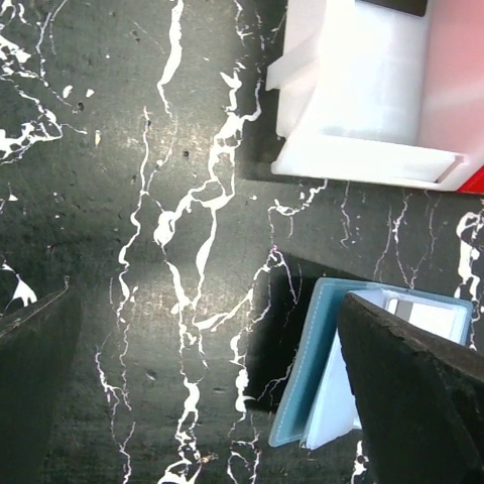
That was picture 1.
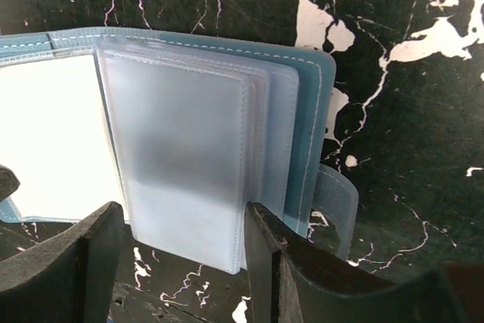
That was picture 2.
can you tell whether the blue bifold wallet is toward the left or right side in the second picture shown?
left
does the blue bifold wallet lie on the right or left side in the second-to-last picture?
right
